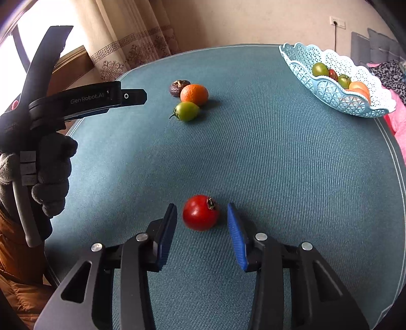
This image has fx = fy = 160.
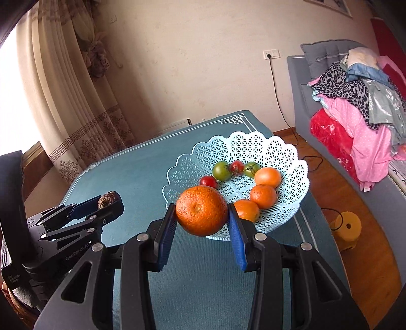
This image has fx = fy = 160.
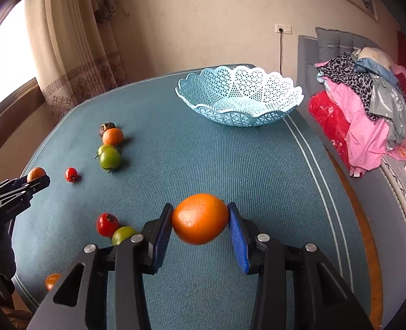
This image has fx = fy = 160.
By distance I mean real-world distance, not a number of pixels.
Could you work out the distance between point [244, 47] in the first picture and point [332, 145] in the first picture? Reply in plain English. Between point [244, 47] in the first picture and point [332, 145] in the first picture, the distance is 46 centimetres.
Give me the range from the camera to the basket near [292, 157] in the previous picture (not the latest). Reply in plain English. From the lens, the basket near [292, 157] in the previous picture (not the latest) is about 22 centimetres away.
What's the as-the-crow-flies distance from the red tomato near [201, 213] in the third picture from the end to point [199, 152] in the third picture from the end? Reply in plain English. The distance from the red tomato near [201, 213] in the third picture from the end to point [199, 152] in the third picture from the end is 8 centimetres.
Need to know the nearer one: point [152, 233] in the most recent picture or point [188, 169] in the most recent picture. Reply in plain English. In the depth comparison of point [152, 233] in the most recent picture and point [188, 169] in the most recent picture, the closer one is point [152, 233] in the most recent picture.
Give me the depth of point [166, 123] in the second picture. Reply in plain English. Point [166, 123] in the second picture has a depth from the camera of 145 centimetres.
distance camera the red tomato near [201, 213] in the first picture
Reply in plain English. The image puts the red tomato near [201, 213] in the first picture at a depth of 11 centimetres.
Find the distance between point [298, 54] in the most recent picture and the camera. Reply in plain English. Looking through the camera, point [298, 54] in the most recent picture is about 110 centimetres away.
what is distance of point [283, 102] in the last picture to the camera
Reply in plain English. The camera sees point [283, 102] in the last picture at a depth of 25 centimetres.
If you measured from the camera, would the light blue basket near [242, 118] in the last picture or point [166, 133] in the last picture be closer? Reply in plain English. Comparing how far the light blue basket near [242, 118] in the last picture and point [166, 133] in the last picture are from the camera, the nearer is the light blue basket near [242, 118] in the last picture.
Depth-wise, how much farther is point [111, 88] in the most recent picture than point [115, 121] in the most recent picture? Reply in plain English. Seen from the camera, point [111, 88] in the most recent picture lies further off than point [115, 121] in the most recent picture by about 67 centimetres.
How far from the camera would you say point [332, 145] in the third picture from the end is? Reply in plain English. The distance between the lens and point [332, 145] in the third picture from the end is 13 centimetres.
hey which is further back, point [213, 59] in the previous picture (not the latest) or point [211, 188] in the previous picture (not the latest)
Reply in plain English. Of the pair point [213, 59] in the previous picture (not the latest) and point [211, 188] in the previous picture (not the latest), the one farther out is point [213, 59] in the previous picture (not the latest).
